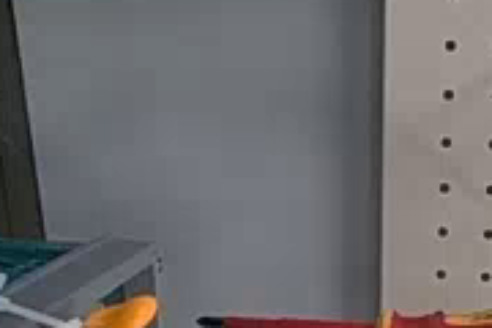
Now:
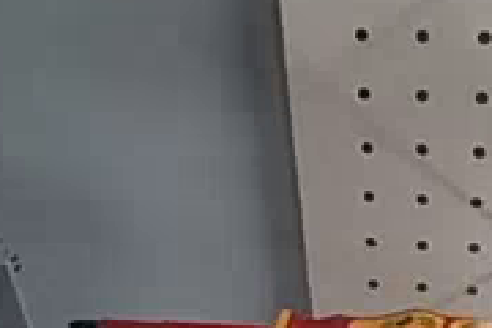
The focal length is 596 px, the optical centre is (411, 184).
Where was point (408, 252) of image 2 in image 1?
[473, 284]
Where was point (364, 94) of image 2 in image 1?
[446, 142]
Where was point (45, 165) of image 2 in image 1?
[146, 209]
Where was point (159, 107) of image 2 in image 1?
[261, 158]
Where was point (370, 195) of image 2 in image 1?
[444, 230]
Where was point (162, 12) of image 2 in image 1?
[277, 78]
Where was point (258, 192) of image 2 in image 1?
[336, 235]
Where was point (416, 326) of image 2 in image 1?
out of view
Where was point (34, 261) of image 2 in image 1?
hidden
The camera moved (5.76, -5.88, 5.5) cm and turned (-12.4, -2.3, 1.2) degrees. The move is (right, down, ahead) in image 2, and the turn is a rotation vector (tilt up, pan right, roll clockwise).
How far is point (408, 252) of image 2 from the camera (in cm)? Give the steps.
Match in image 1: (473, 284)
Lens distortion: small
Corrected for the turn = (473, 284) rotated by (12.4, 2.3, -1.2) degrees = (497, 153)
Disparity in y = 153 - 252 = -99 px
Pixels from centre = 153 - 184 = -31 px
Depth = (focal length · move down - pixels from centre · move ahead) / disparity = (596 · (-5.88) - (-31) · 5.5) / (-99) = (-3504.48 - (-170.5)) / (-99) = -3333.98 / (-99) = 33.7 cm
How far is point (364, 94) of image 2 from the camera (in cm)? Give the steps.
Match in image 1: (446, 142)
Lens distortion: small
Corrected for the turn = (446, 142) rotated by (12.4, 2.3, -1.2) degrees = (470, 7)
Disparity in x = 470 - 364 = 106 px
Pixels from centre = 470 - 411 = 59 px
Depth = (focal length · move right - pixels from centre · move ahead) / disparity = (596 · 5.76 - 59 · 5.5) / 106 = (3432.96 - 324.5) / 106 = 3108.46 / 106 = 29.3 cm
